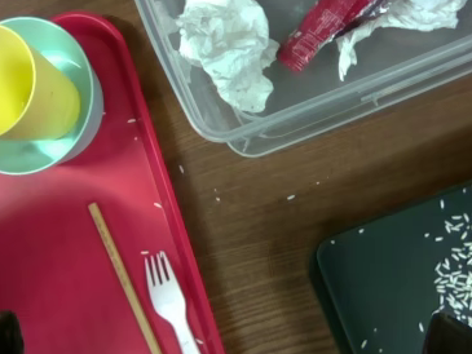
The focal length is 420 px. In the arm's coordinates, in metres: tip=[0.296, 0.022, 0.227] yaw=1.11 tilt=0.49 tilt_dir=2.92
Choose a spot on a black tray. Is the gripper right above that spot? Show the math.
Black tray: pixel (374, 264)
Where the gripper would land: (262, 238)
Offset right in the image ~ 0.084 m
Offset up in the image ~ -0.018 m
Image right, in the arm's axes = (cos(yaw), sin(yaw)) = (cos(1.11), sin(1.11)) = (0.445, 0.896)
Image up, in the arm's axes = (-sin(yaw), cos(yaw)) = (-0.896, 0.445)
Move = offset right * image right + offset up * image up = 0.084 * (0.445, 0.896) + (-0.018) * (-0.896, 0.445) = (0.054, 0.067) m
Target = tip + move = (0.296, 0.022) + (0.054, 0.067) = (0.350, 0.089) m
Distance to move = sqrt(0.054**2 + 0.067**2) = 0.086 m
Lined up (within 0.02 m)? 0.086 >= 0.02, so no
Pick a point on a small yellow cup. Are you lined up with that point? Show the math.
Small yellow cup: pixel (7, 97)
Where the gripper would land: (262, 238)
Offset right in the image ~ -0.188 m
Offset up in the image ~ 0.106 m
Image right, in the arm's axes = (cos(yaw), sin(yaw)) = (cos(1.11), sin(1.11)) = (0.445, 0.896)
Image up, in the arm's axes = (-sin(yaw), cos(yaw)) = (-0.896, 0.445)
Move = offset right * image right + offset up * image up = -0.188 * (0.445, 0.896) + 0.106 * (-0.896, 0.445) = (-0.179, -0.121) m
Target = tip + move = (0.296, 0.022) + (-0.179, -0.121) = (0.117, -0.099) m
Distance to move = sqrt((-0.179)**2 + (-0.121)**2) = 0.216 m
Lined up (within 0.02 m)? 0.216 >= 0.02, so no
